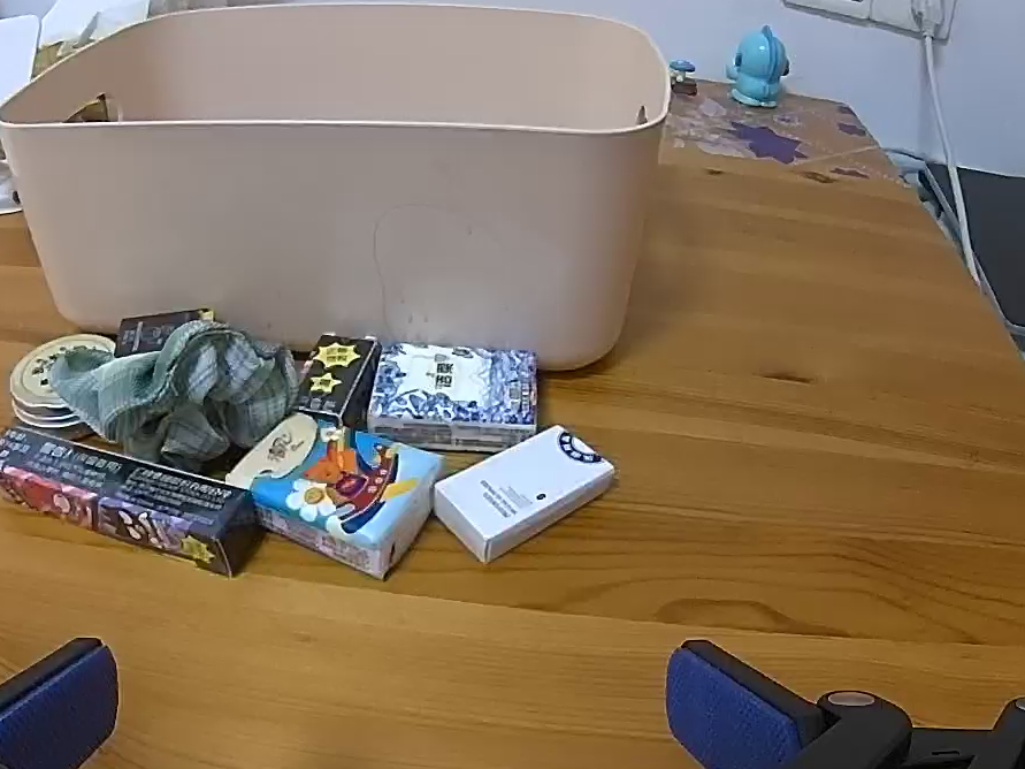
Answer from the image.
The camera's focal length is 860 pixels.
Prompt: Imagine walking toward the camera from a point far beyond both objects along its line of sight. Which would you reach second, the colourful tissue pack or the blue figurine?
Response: The colourful tissue pack

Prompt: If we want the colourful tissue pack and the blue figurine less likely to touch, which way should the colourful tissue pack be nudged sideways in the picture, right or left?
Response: Left

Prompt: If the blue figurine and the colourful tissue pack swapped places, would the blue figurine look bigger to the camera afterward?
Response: Yes

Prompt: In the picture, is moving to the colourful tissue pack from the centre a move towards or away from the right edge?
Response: Away from

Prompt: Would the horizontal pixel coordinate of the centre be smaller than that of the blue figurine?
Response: Yes

